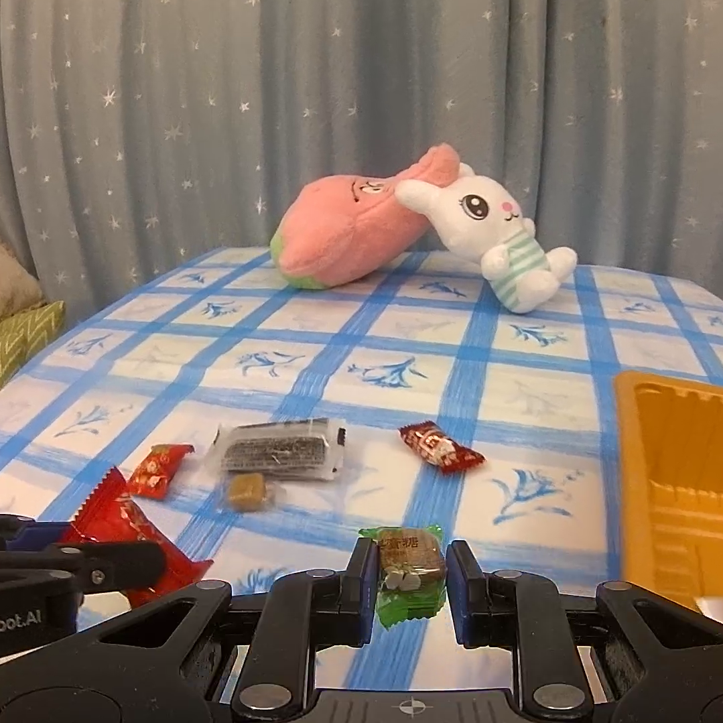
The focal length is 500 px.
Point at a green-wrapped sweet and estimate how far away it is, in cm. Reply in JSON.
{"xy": [409, 568], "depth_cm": 12.8}
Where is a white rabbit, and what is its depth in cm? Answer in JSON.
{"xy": [499, 236], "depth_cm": 45.6}
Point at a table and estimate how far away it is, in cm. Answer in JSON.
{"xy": [305, 364], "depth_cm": 41.0}
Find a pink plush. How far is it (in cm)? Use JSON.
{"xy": [345, 234], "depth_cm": 49.0}
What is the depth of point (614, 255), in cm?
64.7
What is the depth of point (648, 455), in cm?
28.1
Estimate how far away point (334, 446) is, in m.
0.302
